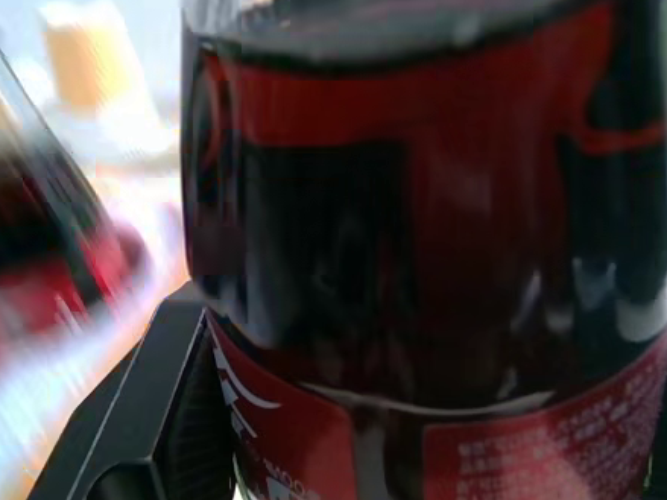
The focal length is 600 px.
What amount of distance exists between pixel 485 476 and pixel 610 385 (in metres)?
0.014

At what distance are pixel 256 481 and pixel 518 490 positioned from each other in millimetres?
29

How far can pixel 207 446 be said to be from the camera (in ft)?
0.217

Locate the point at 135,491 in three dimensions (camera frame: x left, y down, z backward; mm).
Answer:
(19, 23, -56)

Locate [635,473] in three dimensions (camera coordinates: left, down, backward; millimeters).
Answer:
(-33, 24, -64)

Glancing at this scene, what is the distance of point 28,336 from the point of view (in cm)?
15.5

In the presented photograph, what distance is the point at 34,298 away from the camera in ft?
0.508

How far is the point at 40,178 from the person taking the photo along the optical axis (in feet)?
0.504

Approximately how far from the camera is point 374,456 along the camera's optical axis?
56mm

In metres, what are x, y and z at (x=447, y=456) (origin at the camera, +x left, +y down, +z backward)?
(-0.010, 0.019, -0.054)

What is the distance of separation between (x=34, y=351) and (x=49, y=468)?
0.109 m

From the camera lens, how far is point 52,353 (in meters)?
0.152

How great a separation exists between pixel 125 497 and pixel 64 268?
0.114 metres

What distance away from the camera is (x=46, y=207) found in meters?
0.155

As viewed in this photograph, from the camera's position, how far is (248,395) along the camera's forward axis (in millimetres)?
62

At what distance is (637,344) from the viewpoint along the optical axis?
0.181ft
